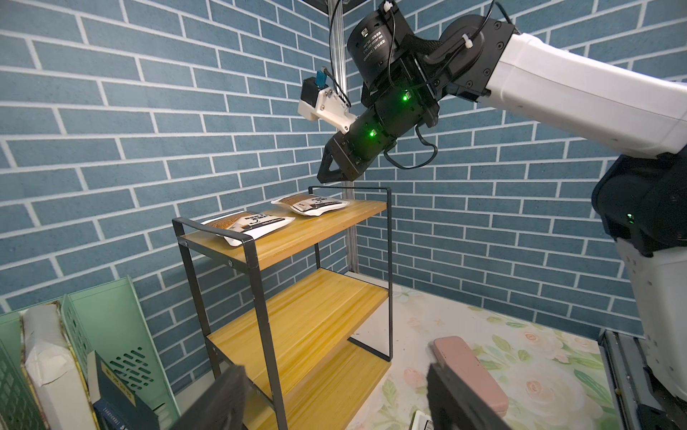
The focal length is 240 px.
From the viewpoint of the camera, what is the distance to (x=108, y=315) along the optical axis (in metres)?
0.422

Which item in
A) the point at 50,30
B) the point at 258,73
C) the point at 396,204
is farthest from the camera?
the point at 396,204

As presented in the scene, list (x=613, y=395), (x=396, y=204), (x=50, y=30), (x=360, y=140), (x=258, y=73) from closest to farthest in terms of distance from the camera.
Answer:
(x=360, y=140) → (x=50, y=30) → (x=613, y=395) → (x=258, y=73) → (x=396, y=204)

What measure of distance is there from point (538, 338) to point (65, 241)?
37.82 inches

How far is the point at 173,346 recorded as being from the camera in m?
0.520

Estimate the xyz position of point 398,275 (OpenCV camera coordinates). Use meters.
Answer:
(0.228, 0.158, 0.889)

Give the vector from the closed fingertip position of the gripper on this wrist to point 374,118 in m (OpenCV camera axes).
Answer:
(0.047, -0.180, 0.203)

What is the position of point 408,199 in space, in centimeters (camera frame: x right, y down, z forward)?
(23.6, -9.5, 78.9)

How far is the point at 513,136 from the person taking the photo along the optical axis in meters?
0.581

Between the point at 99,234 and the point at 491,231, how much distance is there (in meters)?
0.871

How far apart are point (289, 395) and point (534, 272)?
66.9 centimetres

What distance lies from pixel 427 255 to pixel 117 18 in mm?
883

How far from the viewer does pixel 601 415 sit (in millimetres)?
410

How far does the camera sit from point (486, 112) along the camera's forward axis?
0.600 metres

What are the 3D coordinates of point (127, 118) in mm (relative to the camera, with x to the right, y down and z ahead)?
(-372, -188, 429)

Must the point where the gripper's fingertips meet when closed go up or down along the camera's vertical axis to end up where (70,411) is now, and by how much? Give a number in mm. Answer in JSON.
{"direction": "down", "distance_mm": 139}

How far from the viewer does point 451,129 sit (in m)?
0.660

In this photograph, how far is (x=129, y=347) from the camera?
452mm

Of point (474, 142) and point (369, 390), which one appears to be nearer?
point (369, 390)

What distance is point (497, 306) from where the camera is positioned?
706 millimetres

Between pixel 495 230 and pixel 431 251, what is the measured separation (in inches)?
7.44

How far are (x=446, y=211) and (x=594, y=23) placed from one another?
0.444 m

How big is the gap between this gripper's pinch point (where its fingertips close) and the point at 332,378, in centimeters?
47.8

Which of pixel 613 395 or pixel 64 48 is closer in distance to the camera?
pixel 64 48

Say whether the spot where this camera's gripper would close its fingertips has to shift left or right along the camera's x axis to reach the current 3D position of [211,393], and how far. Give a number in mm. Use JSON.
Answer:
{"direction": "left", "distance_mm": 39}

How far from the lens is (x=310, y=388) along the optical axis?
1.613 feet

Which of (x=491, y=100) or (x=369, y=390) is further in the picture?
(x=369, y=390)
